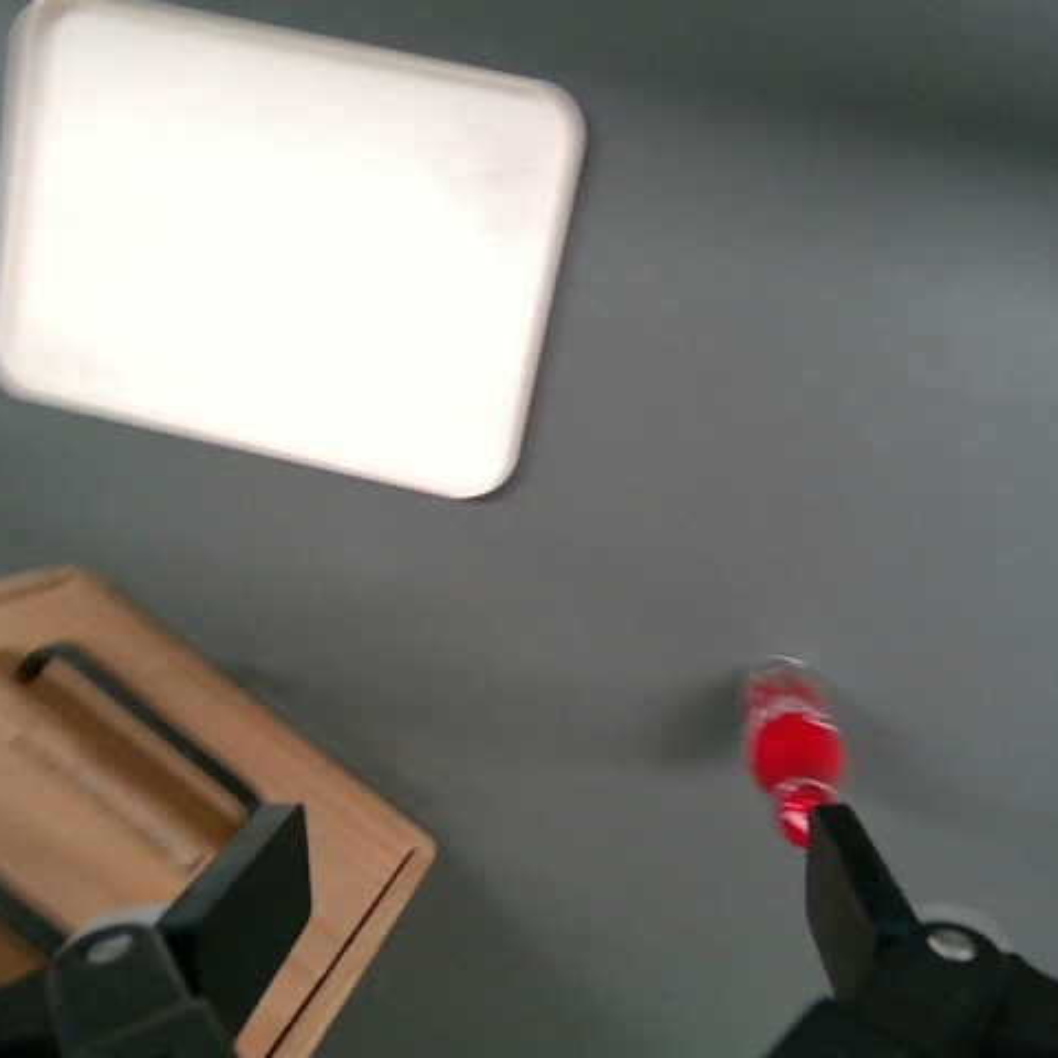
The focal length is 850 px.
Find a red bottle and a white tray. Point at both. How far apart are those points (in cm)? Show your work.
Red bottle: pixel (794, 743), depth ~ 46.3 cm
White tray: pixel (278, 243), depth ~ 57.0 cm
Offset in the image plane ~ 44.8 cm
Depth offset = 57.0 - 46.3 = 10.7 cm
Total distance = sqrt(offset in the image plane**2 + depth offset**2) = sqrt(44.8**2 + 10.7**2) = 46.1 cm
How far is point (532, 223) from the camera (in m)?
0.550
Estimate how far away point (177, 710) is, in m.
0.552
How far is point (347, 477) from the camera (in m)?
0.589
